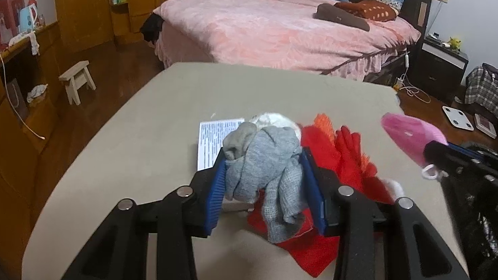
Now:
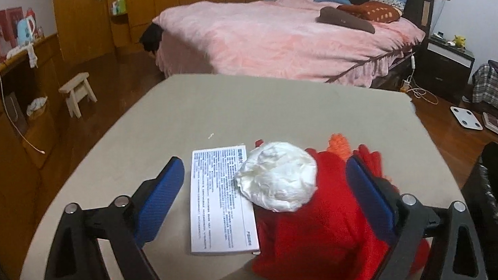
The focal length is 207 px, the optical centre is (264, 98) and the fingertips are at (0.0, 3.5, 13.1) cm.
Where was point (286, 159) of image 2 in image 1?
[276, 125]
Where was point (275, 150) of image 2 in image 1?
[269, 118]
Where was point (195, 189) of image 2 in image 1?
[201, 153]
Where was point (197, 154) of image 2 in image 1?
[204, 125]
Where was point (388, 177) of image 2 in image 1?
[366, 155]
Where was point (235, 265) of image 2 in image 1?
[232, 221]
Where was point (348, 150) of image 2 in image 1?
[331, 128]
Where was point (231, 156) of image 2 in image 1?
[232, 127]
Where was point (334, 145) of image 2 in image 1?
[319, 122]
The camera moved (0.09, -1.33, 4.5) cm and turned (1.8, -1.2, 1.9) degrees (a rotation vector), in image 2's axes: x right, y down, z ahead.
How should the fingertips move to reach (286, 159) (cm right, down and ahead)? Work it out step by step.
In image 1: (276, 125)
Lens distortion: small
Corrected for the turn = (276, 125) rotated by (-1.8, 1.2, -1.9) degrees = (281, 131)
Parallax in y = 131 - 159 = -28 px
Pixels from centre = 131 - 98 = 33 px
Depth = (focal length * move down - pixels from centre * move ahead) / parallax = (207 * (-1.33) - 33 * 4.5) / (-28) = (-275.31 - 148.5) / (-28) = -423.81 / (-28) = 15.1 cm
Right of the camera = (x - centre x) * depth / focal length = (286 - 264) * 15.1 / 207 = 1.6 cm
Down from the camera = (y - centre y) * depth / focal length = (159 - 98) * 15.1 / 207 = 4.4 cm
From the fingertips = (right, down, depth) - fingertips = (1.6, 4.4, 15.1) - (0.0, 3.5, 13.1) = (1.6, 0.9, 2.0) cm
Between the fingers? no
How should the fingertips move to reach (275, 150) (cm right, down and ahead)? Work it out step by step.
In image 1: (269, 118)
Lens distortion: small
Corrected for the turn = (269, 118) rotated by (-1.8, 1.2, -1.9) degrees = (274, 124)
Parallax in y = 124 - 150 = -26 px
Pixels from centre = 124 - 98 = 26 px
Depth = (focal length * move down - pixels from centre * move ahead) / parallax = (207 * (-1.33) - 26 * 4.5) / (-26) = (-275.31 - 117) / (-26) = -392.31 / (-26) = 15.1 cm
Right of the camera = (x - centre x) * depth / focal length = (275 - 264) * 15.1 / 207 = 0.8 cm
Down from the camera = (y - centre y) * depth / focal length = (150 - 98) * 15.1 / 207 = 3.8 cm
From the fingertips = (right, down, depth) - fingertips = (0.8, 3.8, 15.1) - (0.0, 3.5, 13.1) = (0.8, 0.3, 2.0) cm
Between the fingers? no
